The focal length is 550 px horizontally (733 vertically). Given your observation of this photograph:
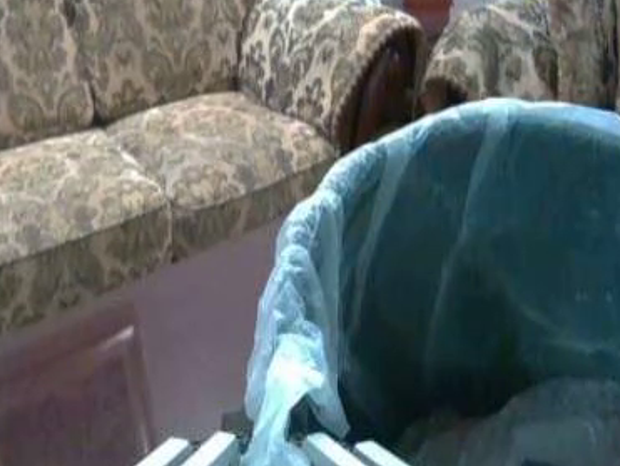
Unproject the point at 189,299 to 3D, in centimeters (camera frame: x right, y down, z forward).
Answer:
(-20.8, 8.5, 91.5)

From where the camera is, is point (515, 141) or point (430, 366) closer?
point (515, 141)

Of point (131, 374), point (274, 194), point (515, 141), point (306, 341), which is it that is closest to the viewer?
point (306, 341)

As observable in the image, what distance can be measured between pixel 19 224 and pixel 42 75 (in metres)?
0.61

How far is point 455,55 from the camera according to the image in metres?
1.58

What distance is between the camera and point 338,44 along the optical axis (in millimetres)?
1660

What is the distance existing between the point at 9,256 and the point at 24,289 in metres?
0.07

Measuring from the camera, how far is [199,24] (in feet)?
6.25

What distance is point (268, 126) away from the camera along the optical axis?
164.9cm

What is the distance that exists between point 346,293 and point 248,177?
120.2 cm

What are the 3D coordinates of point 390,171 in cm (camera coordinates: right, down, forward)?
(3.8, -2.3, 27.6)

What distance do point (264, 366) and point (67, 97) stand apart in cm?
172.8

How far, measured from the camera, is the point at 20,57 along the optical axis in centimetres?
160.1

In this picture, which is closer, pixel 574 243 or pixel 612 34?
pixel 574 243

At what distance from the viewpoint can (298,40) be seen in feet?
5.88

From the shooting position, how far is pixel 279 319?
0.703ft

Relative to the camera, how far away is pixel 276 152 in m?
1.54

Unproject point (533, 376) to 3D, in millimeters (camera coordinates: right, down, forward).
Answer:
(118, 58, 309)

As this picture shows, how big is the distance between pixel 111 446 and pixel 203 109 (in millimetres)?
1245

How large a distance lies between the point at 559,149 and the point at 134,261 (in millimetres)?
1166

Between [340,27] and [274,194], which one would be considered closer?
[274,194]

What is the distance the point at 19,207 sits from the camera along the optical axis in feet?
4.08

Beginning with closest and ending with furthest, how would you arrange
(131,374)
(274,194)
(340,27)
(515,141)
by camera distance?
(515,141)
(131,374)
(274,194)
(340,27)
